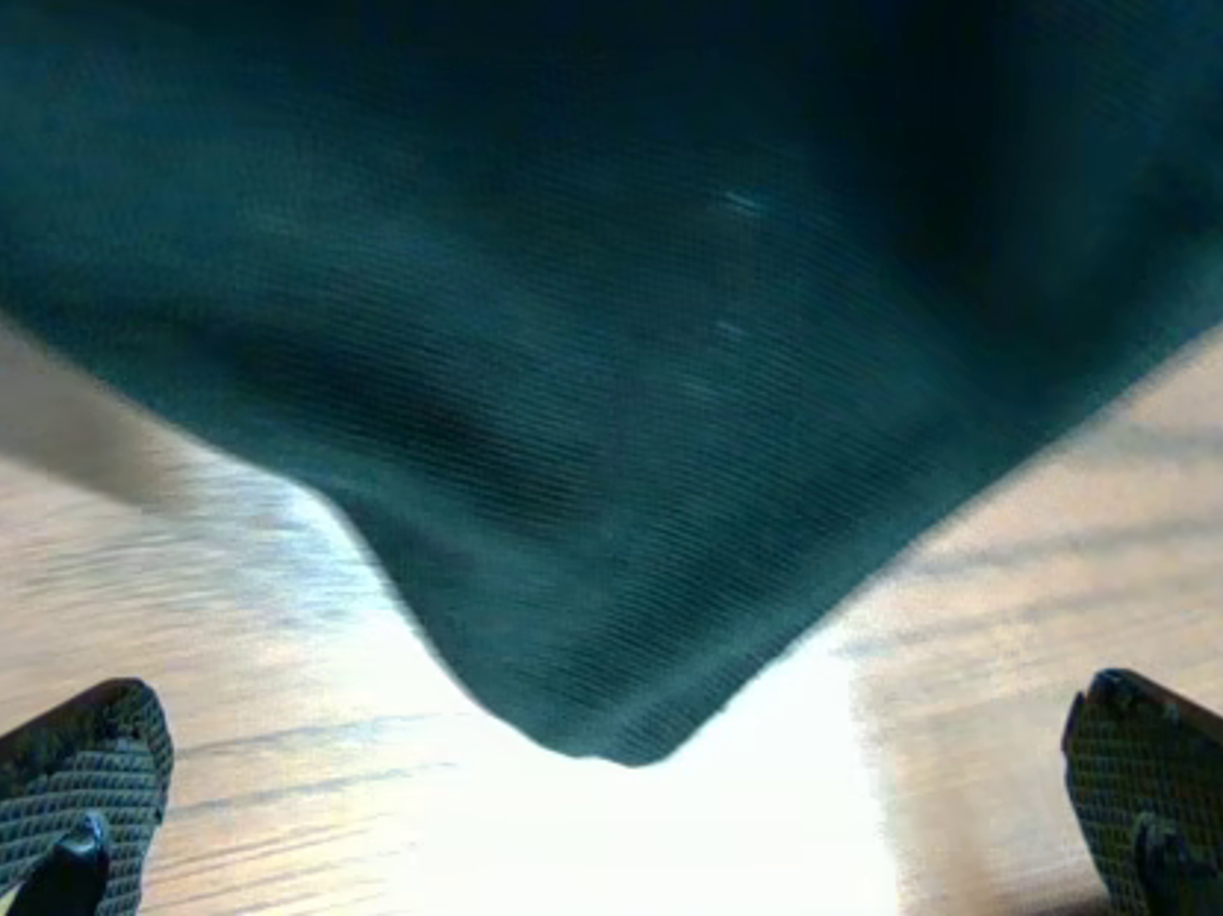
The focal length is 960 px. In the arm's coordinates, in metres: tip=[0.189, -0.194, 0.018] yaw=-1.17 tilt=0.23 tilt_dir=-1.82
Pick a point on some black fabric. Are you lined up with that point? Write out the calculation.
Black fabric: pixel (635, 195)
Going straight down, the gripper lands at: (573, 537)
Gap right in the picture ≈ 0.007 m
Gap up in the picture ≈ 0.044 m
Picture right, in the arm's axes = (cos(yaw), sin(yaw)) = (cos(-1.17), sin(-1.17)) = (0.390, -0.921)
Picture up, in the arm's axes = (-sin(yaw), cos(yaw)) = (0.921, 0.390)
Move = gap right · picture right + gap up · picture up = 0.007 · (0.390, -0.921) + 0.044 · (0.921, 0.390) = (0.043, 0.011) m
Target = tip + move = (0.189, -0.194) + (0.043, 0.011) = (0.232, -0.183) m
Distance to move = √(0.043² + 0.011²) = 0.044 m
Lined up (within 0.02 m)? 0.044 ≥ 0.02, so no
